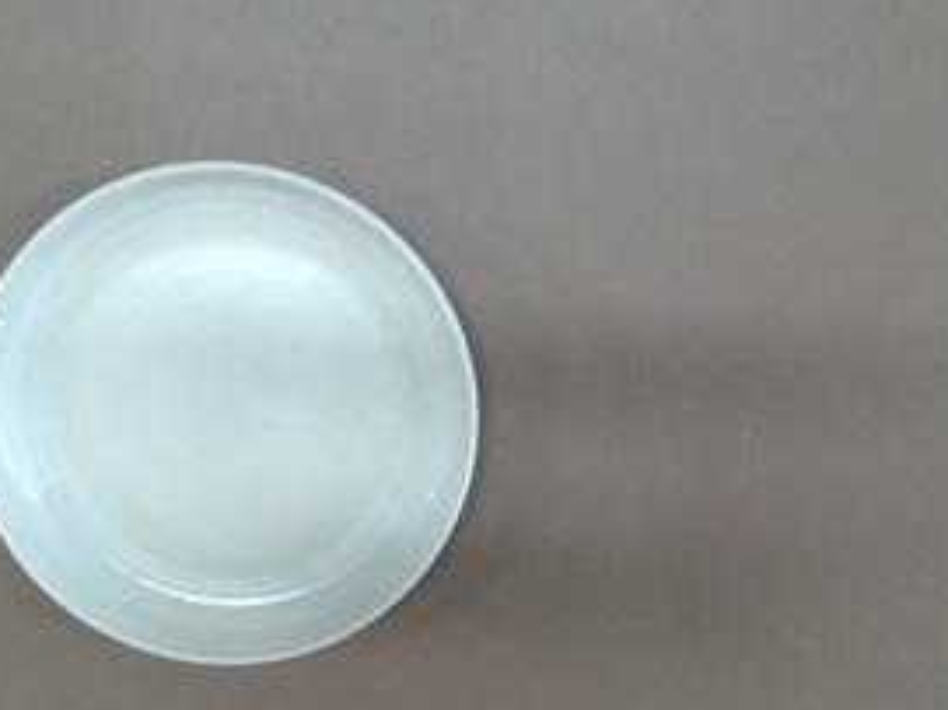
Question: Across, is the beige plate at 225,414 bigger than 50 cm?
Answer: No.

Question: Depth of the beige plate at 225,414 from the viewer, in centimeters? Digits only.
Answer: 54.2

